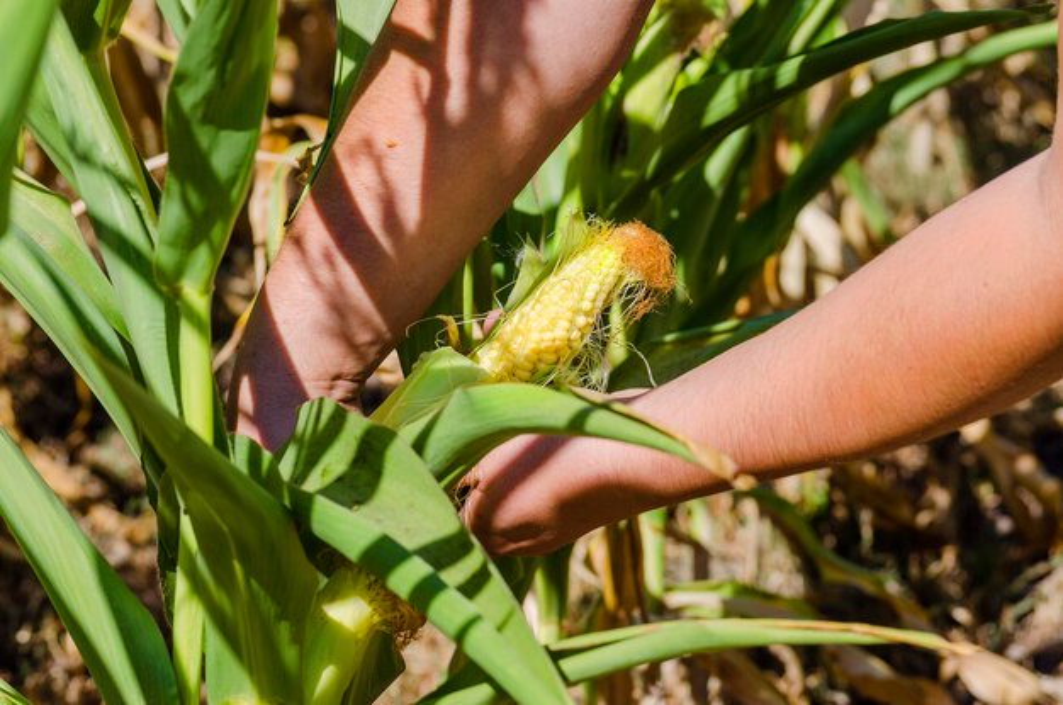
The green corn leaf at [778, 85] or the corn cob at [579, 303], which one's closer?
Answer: The corn cob
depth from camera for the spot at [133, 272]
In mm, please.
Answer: 1194mm
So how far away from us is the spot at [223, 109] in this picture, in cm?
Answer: 106.6cm
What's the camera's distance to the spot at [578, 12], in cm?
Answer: 122.0cm
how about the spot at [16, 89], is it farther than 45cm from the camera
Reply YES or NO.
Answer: YES
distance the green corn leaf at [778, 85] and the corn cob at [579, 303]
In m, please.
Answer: 0.328m
